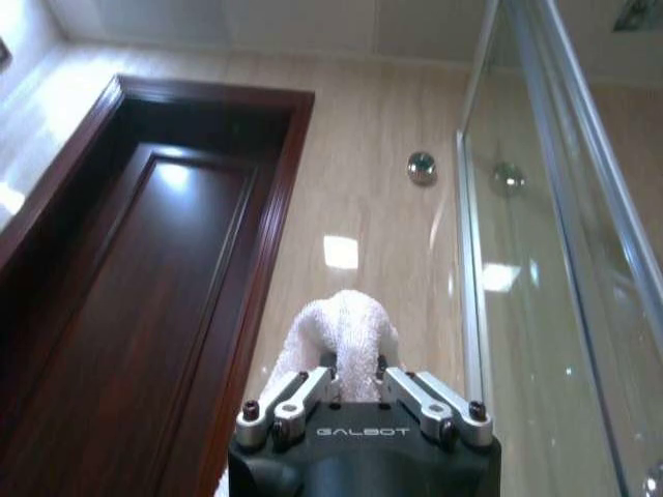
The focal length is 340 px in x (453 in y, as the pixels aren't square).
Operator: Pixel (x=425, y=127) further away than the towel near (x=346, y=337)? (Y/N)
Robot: Y.
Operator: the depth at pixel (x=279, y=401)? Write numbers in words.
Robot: Fourteen centimetres.
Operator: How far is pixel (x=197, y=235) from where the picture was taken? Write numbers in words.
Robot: One hundred twelve centimetres.
